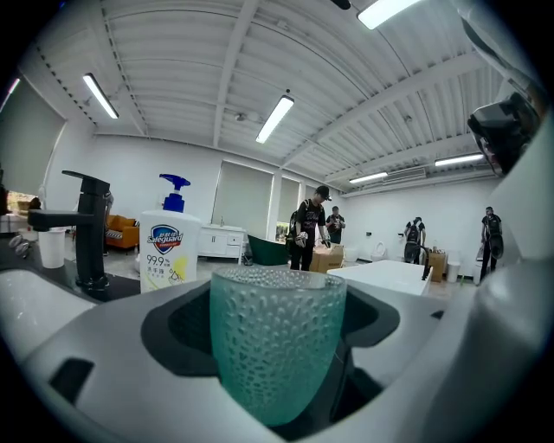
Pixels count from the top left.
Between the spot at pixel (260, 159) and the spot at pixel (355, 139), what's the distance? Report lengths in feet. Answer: It's about 8 ft.
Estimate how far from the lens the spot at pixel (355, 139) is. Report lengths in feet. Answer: Maybe 7 ft.
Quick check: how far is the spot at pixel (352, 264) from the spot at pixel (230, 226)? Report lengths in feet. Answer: I'd say 12 ft.
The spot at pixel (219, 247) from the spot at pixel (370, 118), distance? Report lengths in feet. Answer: Best guess: 12 ft.
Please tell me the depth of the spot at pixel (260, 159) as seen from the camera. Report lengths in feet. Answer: About 11 ft from the camera.
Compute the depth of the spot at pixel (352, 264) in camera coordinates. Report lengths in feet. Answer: I'd estimate 12 ft.
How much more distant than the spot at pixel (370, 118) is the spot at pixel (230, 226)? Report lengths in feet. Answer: 5 ft behind.
